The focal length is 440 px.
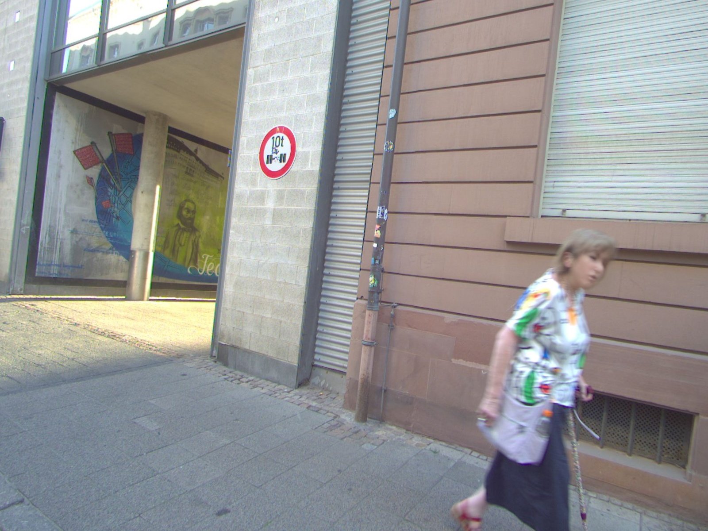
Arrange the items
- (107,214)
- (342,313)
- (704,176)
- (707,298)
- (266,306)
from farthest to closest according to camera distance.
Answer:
(107,214) > (266,306) > (342,313) > (704,176) > (707,298)

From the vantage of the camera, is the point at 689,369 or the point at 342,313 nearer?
the point at 689,369

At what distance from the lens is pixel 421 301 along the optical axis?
3.83m

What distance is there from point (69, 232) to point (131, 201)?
1.50 m

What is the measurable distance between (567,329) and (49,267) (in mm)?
10503

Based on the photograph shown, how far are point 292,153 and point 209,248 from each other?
8.55 m

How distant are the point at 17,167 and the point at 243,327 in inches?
282

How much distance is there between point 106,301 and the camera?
393 inches

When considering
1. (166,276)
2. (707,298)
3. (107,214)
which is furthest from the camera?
(166,276)

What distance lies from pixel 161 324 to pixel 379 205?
5471 millimetres

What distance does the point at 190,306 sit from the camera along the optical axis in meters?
10.7

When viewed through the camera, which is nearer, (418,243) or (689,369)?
(689,369)

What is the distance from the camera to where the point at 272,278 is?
16.1 ft

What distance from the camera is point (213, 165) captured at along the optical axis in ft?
41.2

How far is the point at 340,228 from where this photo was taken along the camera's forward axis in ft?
15.5

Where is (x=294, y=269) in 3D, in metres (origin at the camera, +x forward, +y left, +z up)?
(4.73, 0.63, -0.04)

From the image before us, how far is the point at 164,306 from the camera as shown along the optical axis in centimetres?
1004

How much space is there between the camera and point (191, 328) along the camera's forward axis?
7753mm

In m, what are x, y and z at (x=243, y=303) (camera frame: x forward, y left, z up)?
(5.17, 1.29, -0.43)

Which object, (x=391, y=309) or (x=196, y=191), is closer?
(x=391, y=309)

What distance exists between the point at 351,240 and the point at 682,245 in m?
2.87

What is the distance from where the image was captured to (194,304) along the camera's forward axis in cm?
1118

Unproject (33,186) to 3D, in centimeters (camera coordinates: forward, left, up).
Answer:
(914, 640, 152)
